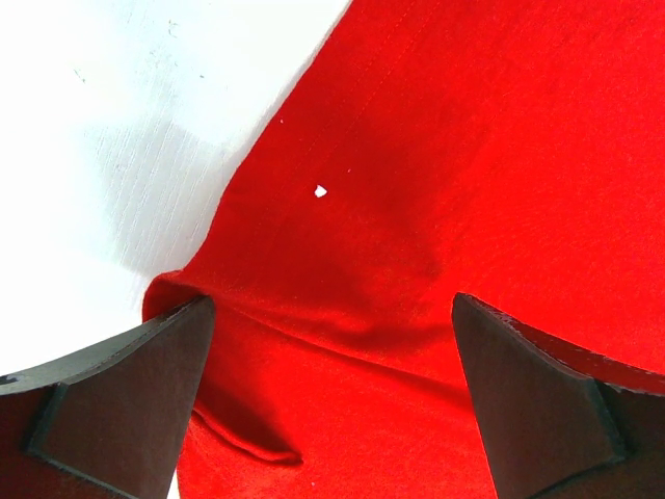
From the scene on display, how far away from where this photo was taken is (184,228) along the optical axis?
151 millimetres

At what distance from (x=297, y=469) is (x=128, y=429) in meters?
0.11

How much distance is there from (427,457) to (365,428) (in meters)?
0.04

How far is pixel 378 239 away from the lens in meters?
0.15

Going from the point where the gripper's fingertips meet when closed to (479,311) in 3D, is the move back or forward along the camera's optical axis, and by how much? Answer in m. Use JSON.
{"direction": "back", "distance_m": 0.030}

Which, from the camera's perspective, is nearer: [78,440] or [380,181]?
[78,440]

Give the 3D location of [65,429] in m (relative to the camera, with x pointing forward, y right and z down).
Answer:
(0.068, -0.045, 0.031)

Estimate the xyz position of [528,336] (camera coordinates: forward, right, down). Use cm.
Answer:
(9.6, 4.8, 2.1)

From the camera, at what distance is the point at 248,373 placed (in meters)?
0.16

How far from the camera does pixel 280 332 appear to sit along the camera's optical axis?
0.512ft

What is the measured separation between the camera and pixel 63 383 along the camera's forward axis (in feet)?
0.23

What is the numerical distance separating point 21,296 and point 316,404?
0.408 ft

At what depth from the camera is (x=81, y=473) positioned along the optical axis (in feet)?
0.24

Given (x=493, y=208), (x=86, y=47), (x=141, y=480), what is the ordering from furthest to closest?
(x=493, y=208) → (x=86, y=47) → (x=141, y=480)

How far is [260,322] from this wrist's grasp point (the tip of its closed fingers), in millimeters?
27

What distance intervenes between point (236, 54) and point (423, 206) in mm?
81

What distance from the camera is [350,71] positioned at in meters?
0.13

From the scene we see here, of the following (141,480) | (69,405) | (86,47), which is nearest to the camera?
(69,405)

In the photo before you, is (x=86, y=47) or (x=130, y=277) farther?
(x=130, y=277)

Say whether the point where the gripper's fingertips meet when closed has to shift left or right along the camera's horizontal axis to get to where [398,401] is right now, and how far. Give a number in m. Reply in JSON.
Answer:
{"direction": "right", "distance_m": 0.032}

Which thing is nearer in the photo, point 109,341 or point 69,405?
point 69,405

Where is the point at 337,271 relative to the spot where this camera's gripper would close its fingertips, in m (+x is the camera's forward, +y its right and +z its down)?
(0.004, 0.005, -0.009)

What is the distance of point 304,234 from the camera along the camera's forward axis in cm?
14.4

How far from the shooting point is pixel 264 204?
0.14m

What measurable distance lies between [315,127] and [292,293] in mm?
60

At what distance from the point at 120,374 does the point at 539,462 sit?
3.59 inches

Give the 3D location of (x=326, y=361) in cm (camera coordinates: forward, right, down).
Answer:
(16.0, -0.1, 4.4)
